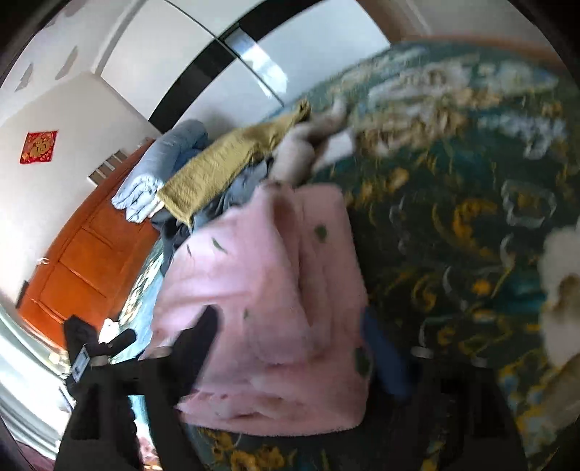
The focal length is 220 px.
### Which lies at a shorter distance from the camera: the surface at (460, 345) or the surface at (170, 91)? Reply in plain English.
the surface at (460, 345)

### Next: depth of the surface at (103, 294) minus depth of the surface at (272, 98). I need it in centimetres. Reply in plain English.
-59.3 cm, approximately.

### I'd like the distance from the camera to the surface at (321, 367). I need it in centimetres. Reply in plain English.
That's 10.3 cm.

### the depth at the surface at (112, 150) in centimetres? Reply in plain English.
It's about 127.2 cm away.

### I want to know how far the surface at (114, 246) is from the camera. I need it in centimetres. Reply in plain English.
102.8 cm.

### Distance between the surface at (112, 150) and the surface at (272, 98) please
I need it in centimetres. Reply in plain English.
Around 139.8 cm, point to point.

